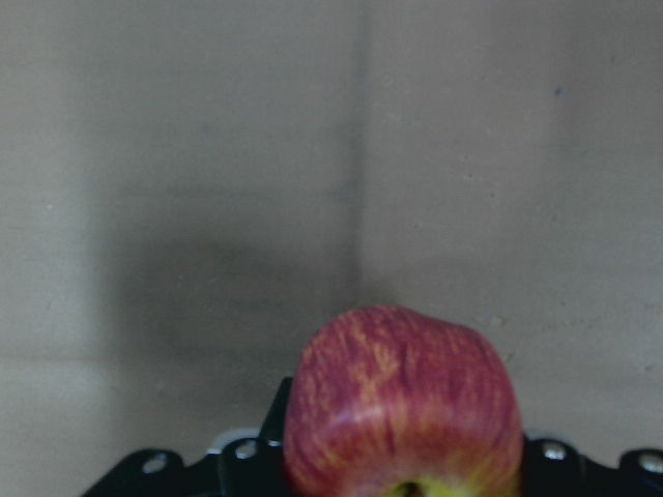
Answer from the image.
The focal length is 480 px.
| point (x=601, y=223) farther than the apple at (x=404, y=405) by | 4.3 cm. |
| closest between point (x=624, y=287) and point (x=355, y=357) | Point (x=355, y=357). |
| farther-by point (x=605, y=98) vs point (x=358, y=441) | 3.9 cm. |
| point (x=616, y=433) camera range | 15.7 cm. |
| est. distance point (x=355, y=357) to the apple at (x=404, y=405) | 1.6 cm. |
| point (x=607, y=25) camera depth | 13.6 cm. |
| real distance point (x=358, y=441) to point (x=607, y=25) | 13.2 cm. |
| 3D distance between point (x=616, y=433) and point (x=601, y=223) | 7.1 cm. |
